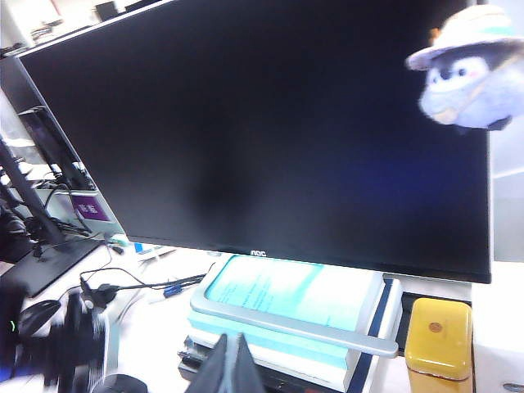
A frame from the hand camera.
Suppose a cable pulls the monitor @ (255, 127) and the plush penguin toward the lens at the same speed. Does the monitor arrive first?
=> no
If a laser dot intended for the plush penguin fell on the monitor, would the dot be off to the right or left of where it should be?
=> left
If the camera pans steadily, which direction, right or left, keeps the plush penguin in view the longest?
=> right
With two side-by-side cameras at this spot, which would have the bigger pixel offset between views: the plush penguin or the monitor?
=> the plush penguin
